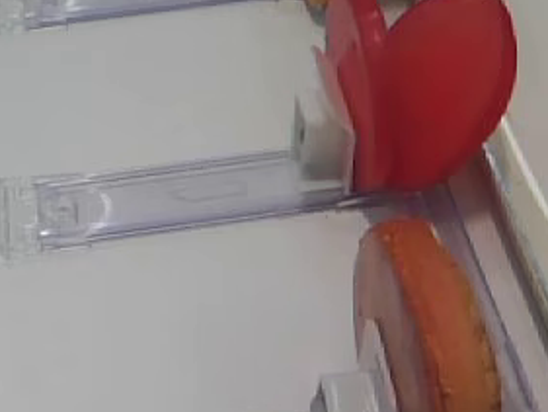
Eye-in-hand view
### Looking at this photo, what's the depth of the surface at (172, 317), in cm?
Looks like 36.8 centimetres.

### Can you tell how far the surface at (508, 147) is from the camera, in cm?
The camera is 42.3 centimetres from the surface at (508, 147).

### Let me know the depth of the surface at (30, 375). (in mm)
I'd estimate 351 millimetres.

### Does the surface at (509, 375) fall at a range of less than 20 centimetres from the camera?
no

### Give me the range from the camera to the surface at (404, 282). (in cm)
The depth is 27.7 centimetres.

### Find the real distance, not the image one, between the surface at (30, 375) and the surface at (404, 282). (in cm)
Roughly 15.4 centimetres.

